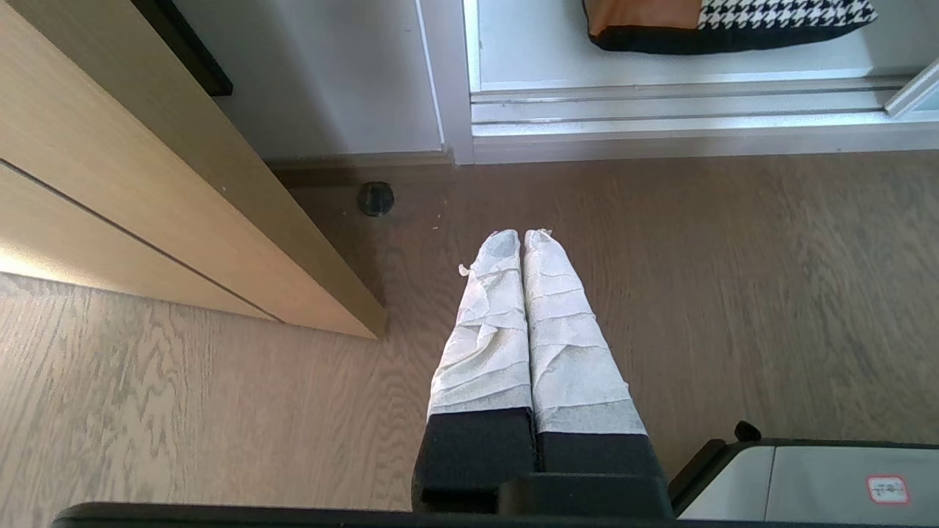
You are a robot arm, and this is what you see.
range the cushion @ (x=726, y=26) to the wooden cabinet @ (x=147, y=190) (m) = 0.80
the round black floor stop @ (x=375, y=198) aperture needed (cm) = 6
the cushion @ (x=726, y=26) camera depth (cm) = 73
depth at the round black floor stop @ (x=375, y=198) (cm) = 82
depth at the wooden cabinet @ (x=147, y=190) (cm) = 31
